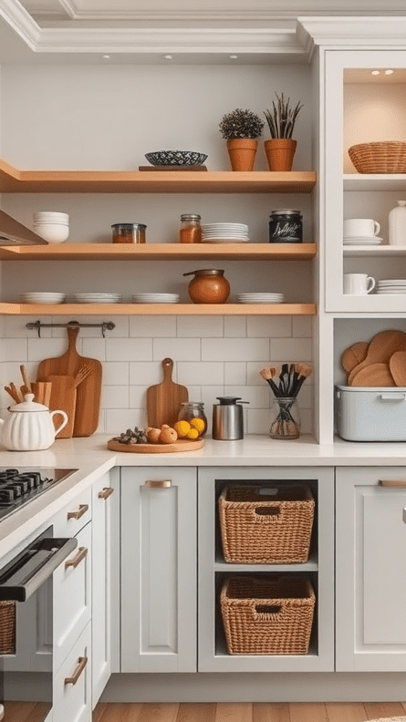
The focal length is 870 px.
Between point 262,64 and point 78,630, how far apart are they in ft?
8.28

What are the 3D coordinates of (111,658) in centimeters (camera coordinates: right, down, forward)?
(-33, 109, 324)

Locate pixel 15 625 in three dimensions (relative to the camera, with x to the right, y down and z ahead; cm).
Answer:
(-42, 59, 197)

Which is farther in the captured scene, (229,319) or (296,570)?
(229,319)

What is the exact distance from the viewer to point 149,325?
3909mm

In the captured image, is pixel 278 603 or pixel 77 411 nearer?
pixel 278 603

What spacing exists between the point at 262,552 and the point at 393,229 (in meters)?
1.44

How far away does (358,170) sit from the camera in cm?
363

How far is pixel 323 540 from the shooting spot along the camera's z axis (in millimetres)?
3243

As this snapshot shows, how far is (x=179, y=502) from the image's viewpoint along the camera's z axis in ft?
10.7

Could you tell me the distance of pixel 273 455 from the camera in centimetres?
325

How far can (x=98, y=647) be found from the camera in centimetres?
303

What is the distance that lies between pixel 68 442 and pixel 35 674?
1622 millimetres

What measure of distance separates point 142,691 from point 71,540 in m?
1.24

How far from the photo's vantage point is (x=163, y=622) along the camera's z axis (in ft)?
10.7

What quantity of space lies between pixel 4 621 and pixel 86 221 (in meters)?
2.33

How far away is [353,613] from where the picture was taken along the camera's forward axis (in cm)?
325

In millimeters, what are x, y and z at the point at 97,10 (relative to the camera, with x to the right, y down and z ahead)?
(-466, -1545, 3802)

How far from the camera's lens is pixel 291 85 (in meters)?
3.88

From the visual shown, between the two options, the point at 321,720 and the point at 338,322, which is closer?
the point at 321,720

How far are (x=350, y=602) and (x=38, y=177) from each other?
82.3 inches
